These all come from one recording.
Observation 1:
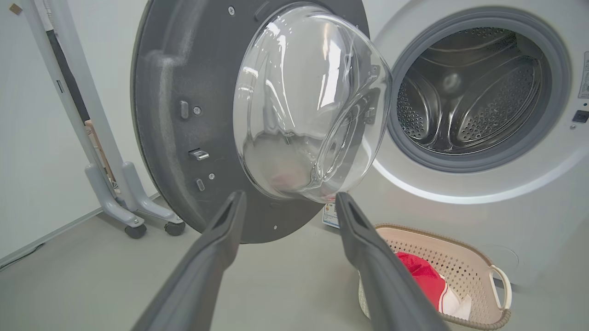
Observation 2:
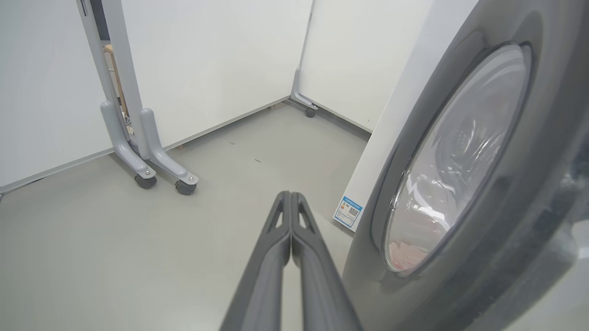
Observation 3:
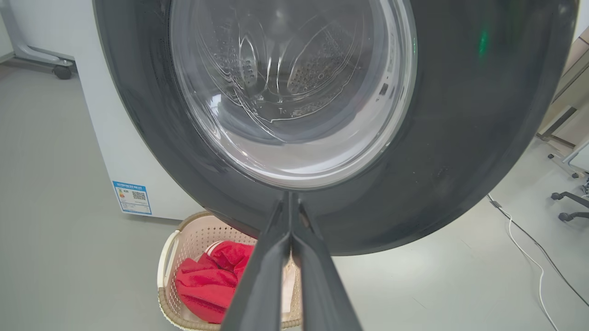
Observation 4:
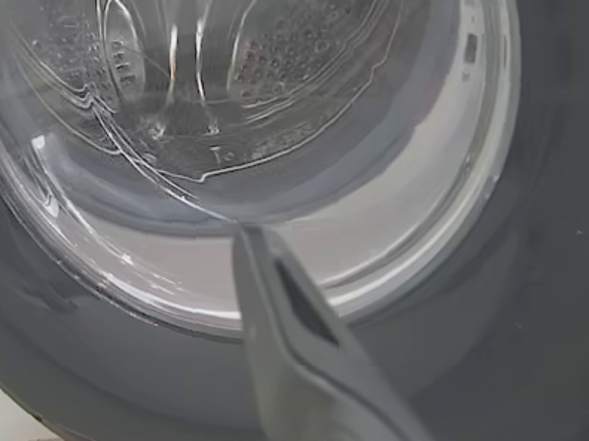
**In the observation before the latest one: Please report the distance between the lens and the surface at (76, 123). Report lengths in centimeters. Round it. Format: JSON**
{"value_cm": 61}

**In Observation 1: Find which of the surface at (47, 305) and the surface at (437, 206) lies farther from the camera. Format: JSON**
{"value": "surface at (437, 206)"}

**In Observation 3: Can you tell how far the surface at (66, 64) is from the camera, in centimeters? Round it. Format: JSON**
{"value_cm": 72}

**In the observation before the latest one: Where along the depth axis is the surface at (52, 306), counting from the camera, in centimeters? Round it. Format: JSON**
{"value_cm": 33}

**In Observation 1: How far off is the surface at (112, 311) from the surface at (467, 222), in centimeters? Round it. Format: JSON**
{"value_cm": 77}

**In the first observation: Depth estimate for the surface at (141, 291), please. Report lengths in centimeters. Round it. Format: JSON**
{"value_cm": 46}

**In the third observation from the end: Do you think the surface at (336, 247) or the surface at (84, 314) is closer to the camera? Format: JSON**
{"value": "surface at (84, 314)"}

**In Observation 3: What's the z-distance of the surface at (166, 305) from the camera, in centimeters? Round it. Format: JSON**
{"value_cm": 31}

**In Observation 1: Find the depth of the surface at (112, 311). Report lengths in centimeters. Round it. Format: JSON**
{"value_cm": 41}

